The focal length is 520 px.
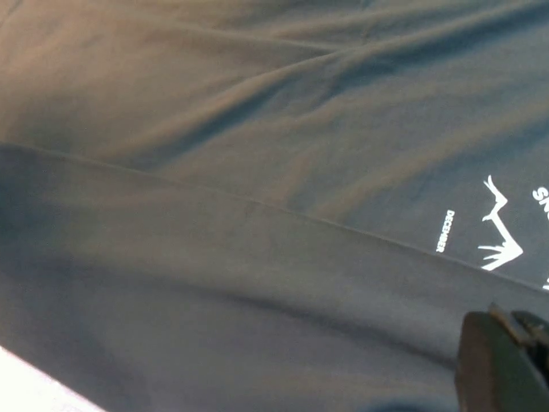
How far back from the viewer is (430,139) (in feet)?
1.131

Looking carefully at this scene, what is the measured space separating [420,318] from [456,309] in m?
0.021

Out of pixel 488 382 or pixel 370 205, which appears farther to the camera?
pixel 370 205

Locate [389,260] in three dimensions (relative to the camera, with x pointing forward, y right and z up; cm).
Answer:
(31.5, 7.1, -3.4)

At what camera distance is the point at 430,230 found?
0.319m

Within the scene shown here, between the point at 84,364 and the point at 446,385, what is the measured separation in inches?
8.45

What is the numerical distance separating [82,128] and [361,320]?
0.824 feet

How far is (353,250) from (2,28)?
36.1cm

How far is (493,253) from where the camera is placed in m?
0.306

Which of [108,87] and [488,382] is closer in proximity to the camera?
[488,382]

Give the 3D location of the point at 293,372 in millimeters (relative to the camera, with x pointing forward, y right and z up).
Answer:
(299, 11, -97)

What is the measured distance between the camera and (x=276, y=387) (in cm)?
29.8

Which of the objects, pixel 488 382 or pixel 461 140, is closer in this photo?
pixel 488 382

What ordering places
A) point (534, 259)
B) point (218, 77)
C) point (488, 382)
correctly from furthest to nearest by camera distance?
point (218, 77)
point (534, 259)
point (488, 382)

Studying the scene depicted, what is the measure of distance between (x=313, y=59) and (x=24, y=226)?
9.35 inches

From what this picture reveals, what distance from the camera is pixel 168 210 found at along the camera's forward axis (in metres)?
0.358

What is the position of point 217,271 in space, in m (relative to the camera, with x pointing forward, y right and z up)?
(0.333, -0.037, -0.042)

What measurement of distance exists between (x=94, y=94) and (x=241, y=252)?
181 mm

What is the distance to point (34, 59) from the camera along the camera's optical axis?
43.9cm

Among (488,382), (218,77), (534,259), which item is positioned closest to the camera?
(488,382)

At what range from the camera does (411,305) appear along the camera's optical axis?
300mm

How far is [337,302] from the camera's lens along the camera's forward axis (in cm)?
30.9

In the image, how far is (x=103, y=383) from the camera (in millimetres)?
317
